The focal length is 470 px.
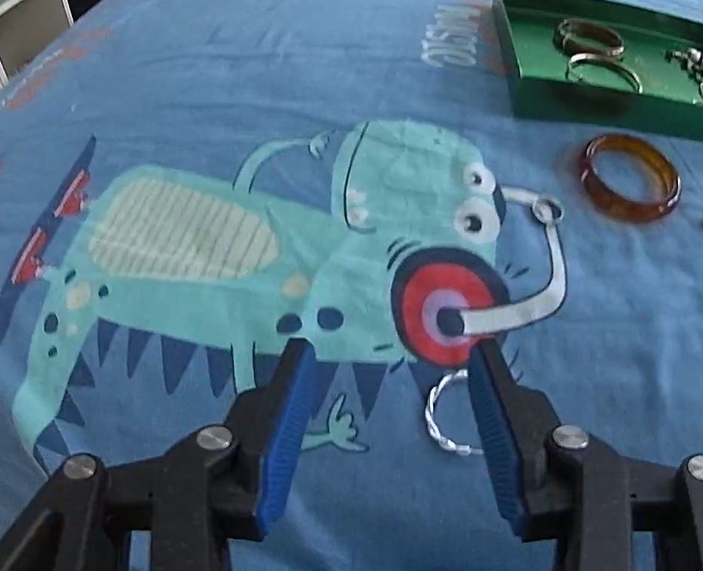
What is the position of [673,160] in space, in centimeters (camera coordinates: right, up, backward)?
(23.7, 8.6, -27.5)

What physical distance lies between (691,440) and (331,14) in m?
0.49

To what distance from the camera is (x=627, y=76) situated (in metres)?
0.33

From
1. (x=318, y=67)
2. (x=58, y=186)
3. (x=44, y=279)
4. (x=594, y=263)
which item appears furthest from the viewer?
(x=318, y=67)

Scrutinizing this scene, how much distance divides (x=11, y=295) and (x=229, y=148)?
193 millimetres

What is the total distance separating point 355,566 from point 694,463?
15.9 centimetres

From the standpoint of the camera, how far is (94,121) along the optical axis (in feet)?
1.21

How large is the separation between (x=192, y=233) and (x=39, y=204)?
0.528 feet

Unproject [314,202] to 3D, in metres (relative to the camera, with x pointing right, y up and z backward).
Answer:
(-0.023, 0.050, -0.282)

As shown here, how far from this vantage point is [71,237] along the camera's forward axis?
0.937ft

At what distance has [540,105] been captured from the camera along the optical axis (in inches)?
11.70

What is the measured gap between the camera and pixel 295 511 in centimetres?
19.0

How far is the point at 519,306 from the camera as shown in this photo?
0.23 metres

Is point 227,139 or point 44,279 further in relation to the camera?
point 227,139

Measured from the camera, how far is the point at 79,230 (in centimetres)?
28.8

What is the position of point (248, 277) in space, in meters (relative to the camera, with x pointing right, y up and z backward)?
(-0.058, 0.003, -0.256)

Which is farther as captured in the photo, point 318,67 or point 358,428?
point 318,67

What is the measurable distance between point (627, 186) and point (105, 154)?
0.40 meters

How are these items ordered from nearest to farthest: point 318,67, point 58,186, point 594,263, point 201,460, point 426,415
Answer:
point 201,460 → point 426,415 → point 594,263 → point 58,186 → point 318,67

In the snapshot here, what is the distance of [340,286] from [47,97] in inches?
17.21

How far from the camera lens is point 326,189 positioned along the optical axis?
0.29 meters

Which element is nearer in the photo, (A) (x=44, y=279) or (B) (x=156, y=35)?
(A) (x=44, y=279)

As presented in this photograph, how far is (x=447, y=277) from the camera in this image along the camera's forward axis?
245 mm
